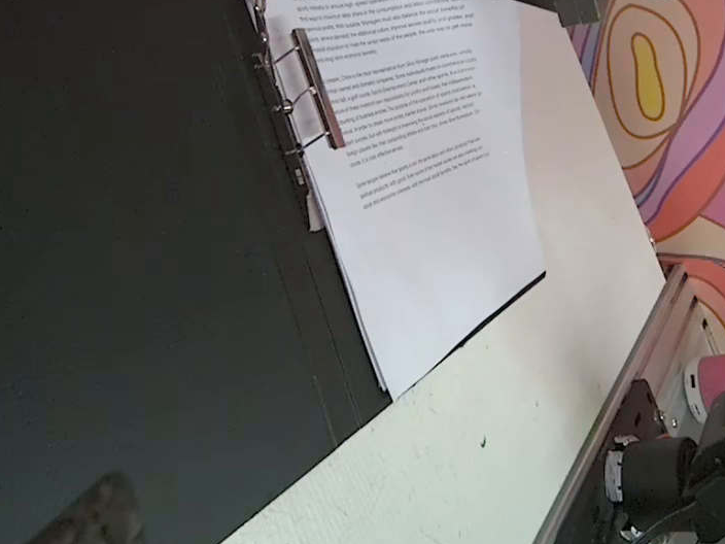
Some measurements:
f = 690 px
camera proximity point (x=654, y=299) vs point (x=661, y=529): point (x=661, y=529)
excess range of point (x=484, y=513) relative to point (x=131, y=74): 12.4 cm
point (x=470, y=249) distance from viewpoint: 50.3 cm
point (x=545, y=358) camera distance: 54.5 cm
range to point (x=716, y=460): 47.8 cm
